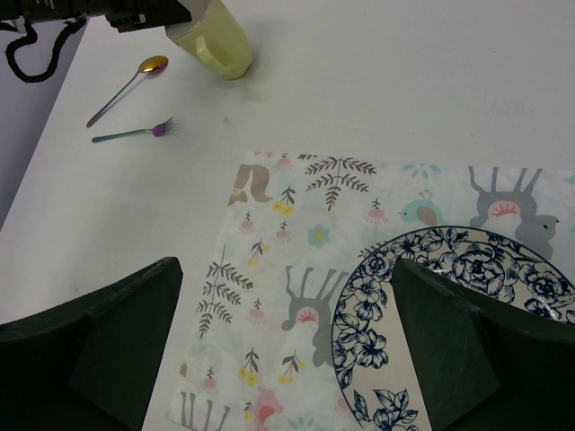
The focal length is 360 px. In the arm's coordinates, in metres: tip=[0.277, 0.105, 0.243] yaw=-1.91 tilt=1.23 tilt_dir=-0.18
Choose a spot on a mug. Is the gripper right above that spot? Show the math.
Mug: at (214, 38)
Going straight down, the gripper lands at: (383, 307)
Error right in the image ≈ -0.169 m
Error up in the image ≈ 0.336 m
Image right, in the arm's axes = (cos(yaw), sin(yaw)) = (cos(-1.91), sin(-1.91)) = (-0.333, -0.943)
Image up, in the arm's axes = (-sin(yaw), cos(yaw)) = (0.943, -0.333)
Move = error right × image right + error up × image up = -0.169 × (-0.333, -0.943) + 0.336 × (0.943, -0.333) = (0.373, 0.047) m
Goal = tip + move = (0.277, 0.105) + (0.373, 0.047) = (0.650, 0.152) m
Distance to move = √(0.373² + 0.047²) = 0.376 m
Lined up (within 0.02 m)? 0.376 ≥ 0.02, so no
